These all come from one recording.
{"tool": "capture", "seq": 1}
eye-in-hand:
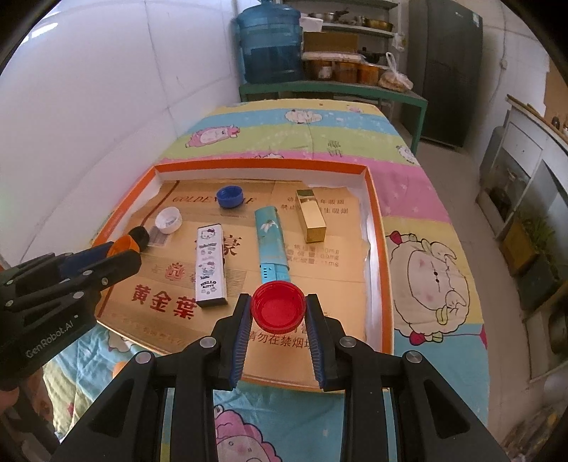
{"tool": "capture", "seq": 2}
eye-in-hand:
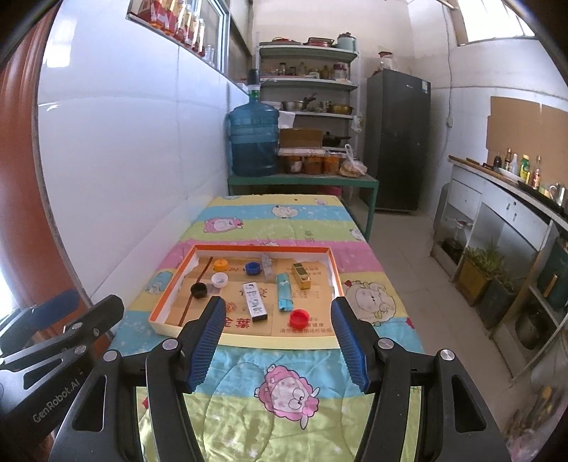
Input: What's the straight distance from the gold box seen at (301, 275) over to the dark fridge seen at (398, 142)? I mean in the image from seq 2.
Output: Roughly 1.984 m.
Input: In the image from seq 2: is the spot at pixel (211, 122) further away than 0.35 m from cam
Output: yes
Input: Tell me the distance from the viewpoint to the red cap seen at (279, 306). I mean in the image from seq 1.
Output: I'd say 0.122 m.
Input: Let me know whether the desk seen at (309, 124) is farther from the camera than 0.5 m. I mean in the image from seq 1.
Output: no
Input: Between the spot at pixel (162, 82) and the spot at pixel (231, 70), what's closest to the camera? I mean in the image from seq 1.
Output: The spot at pixel (162, 82) is nearer the lens.
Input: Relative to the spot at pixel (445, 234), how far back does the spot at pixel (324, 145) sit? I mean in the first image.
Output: Around 0.132 m deeper.
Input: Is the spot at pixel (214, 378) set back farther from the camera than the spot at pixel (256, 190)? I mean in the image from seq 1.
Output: no
